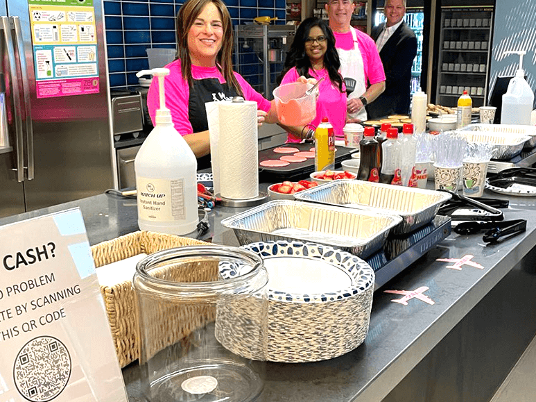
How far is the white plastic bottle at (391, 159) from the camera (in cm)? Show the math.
Edges: (391, 127), (392, 184)
Actual span ~ 18.6 cm
Span in the image = sqrt((392 - 391)**2 + (184 - 127)**2) = 57 px
Focal length ~ 620 px
Depth = focal length * actual span / span in the image = 620 * 18.6 / 57 = 202.3 cm
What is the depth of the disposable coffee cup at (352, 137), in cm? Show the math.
Edges: (353, 123), (353, 148)
Actual span ~ 10.6 cm
Span in the image = 148 - 123 = 25 px
Depth = focal length * actual span / span in the image = 620 * 10.6 / 25 = 262.9 cm
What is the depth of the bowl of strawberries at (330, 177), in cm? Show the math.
Edges: (310, 179), (355, 173)
Actual span ~ 14.8 cm
Span in the image = sqrt((355 - 310)**2 + (179 - 173)**2) = 45 px
Depth = focal length * actual span / span in the image = 620 * 14.8 / 45 = 203.9 cm
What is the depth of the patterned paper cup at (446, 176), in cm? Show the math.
Edges: (434, 178), (461, 178)
Actual span ~ 9.1 cm
Span in the image = 461 - 434 = 27 px
Depth = focal length * actual span / span in the image = 620 * 9.1 / 27 = 209.0 cm
